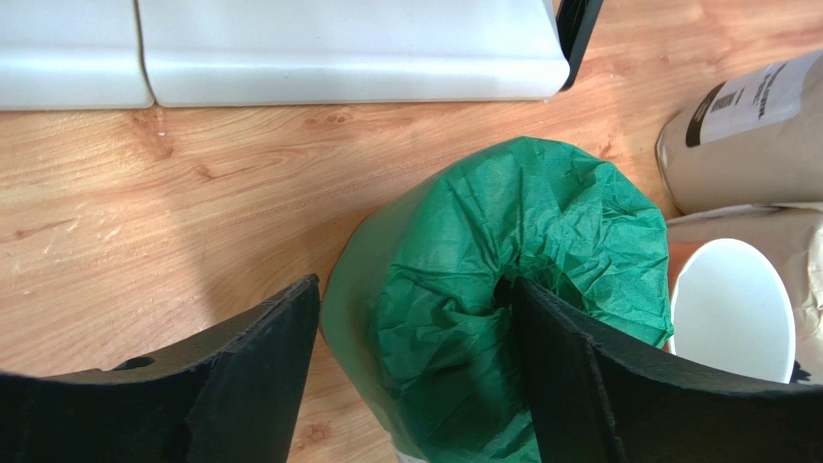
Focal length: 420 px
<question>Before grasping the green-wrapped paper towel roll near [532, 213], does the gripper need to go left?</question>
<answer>no</answer>
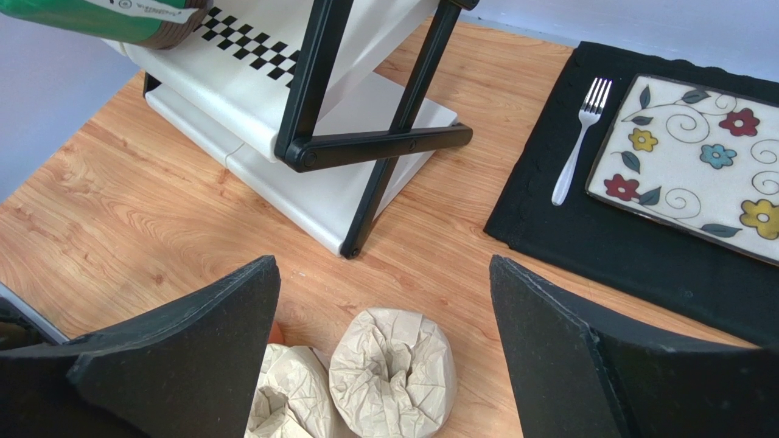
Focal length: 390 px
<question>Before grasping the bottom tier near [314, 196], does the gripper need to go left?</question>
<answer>yes</answer>
